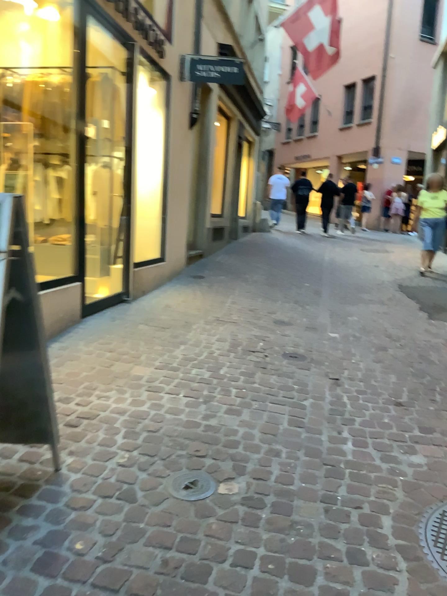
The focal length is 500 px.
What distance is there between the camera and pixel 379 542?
1781mm

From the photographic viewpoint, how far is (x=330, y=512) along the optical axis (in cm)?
194

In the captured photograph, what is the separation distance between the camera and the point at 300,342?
403 cm

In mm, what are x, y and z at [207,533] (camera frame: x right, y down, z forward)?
(-56, 873, 1798)

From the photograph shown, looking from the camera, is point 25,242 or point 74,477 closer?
point 25,242

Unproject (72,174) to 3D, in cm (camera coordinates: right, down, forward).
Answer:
(-118, -92, 391)

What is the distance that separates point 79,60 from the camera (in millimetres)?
3797

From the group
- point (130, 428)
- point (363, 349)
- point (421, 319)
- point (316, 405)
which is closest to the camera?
point (130, 428)

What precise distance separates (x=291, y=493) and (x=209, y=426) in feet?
2.09

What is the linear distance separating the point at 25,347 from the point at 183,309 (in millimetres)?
2872

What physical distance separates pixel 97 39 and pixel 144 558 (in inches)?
161

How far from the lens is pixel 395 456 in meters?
2.35

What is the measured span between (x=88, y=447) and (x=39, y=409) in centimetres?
43

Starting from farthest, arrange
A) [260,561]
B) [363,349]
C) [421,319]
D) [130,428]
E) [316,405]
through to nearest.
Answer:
[421,319], [363,349], [316,405], [130,428], [260,561]

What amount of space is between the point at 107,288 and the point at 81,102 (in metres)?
1.65

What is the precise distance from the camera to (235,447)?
2.38m

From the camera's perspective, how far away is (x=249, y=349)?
3.75 m

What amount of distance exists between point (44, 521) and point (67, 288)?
7.37ft

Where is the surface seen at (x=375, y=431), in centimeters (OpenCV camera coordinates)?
(79, 73, 260)

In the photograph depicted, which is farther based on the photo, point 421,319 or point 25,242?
point 421,319

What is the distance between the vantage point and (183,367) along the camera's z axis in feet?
10.8

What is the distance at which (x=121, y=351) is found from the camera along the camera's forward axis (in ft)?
11.4

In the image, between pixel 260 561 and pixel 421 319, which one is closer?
pixel 260 561
